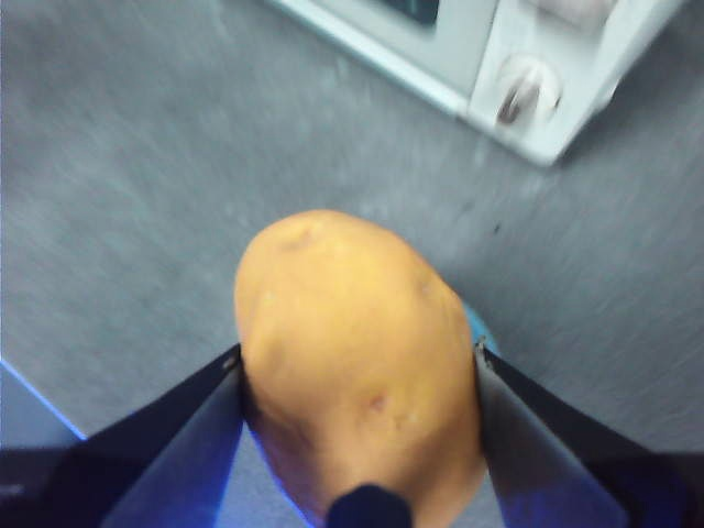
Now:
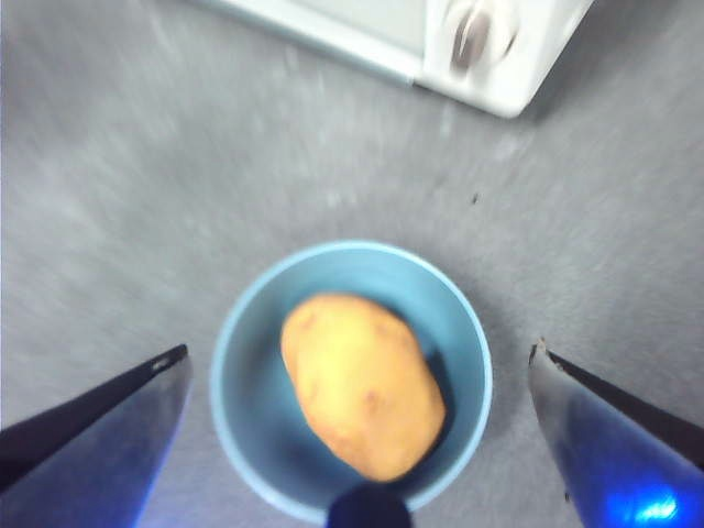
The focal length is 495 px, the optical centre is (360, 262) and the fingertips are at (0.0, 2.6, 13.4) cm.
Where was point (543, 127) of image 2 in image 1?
[569, 170]
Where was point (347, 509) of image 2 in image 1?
[350, 511]
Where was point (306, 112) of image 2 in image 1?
[350, 122]
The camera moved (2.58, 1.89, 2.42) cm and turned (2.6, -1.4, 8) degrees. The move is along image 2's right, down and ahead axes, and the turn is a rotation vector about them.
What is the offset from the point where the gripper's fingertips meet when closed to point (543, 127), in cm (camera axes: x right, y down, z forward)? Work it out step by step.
Same point in image 1: (569, 170)
Lens distortion: small
Without the rotation = (569, 170) rotated by (-2.6, 1.4, -8) degrees = (568, 163)
Shift in y = 163 - 127 = 36 px
Pixels from centre = 163 - 262 = -99 px
Depth = (focal length * move down - pixels from centre * move ahead) / shift = (495 * 1.89 - (-99) * 2.42) / 36 = (935.55 - (-239.58)) / 36 = 1175.13 / 36 = 32.6 cm
Right of the camera = (x - centre x) * depth / focal length = (543 - 360) * 32.6 / 495 = 12.1 cm
Down from the camera = (y - centre y) * depth / focal length = (127 - 262) * 32.6 / 495 = -8.9 cm
Offset = (right, down, depth) - fingertips = (12.1, -8.9, 32.6) - (0.0, 2.6, 13.4) = (12.1, -11.5, 19.2) cm
Between the fingers? no
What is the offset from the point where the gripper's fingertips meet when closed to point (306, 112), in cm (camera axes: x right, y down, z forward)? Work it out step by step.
Same point in image 1: (350, 122)
Lens distortion: small
Without the rotation = (350, 122) rotated by (-2.6, 1.4, -8) degrees = (345, 148)
Shift in x = 345 - 306 = 39 px
Pixels from centre = 345 - 360 = -15 px
Depth = (focal length * move right - pixels from centre * move ahead) / shift = (495 * 2.58 - (-15) * 2.42) / 39 = (1277.1 - (-36.3)) / 39 = 1313.4 / 39 = 33.7 cm
Right of the camera = (x - centre x) * depth / focal length = (306 - 360) * 33.7 / 495 = -3.7 cm
Down from the camera = (y - centre y) * depth / focal length = (112 - 262) * 33.7 / 495 = -10.2 cm
Offset = (right, down, depth) - fingertips = (-3.7, -10.2, 33.7) - (0.0, 2.6, 13.4) = (-3.7, -12.8, 20.3) cm
Between the fingers? no
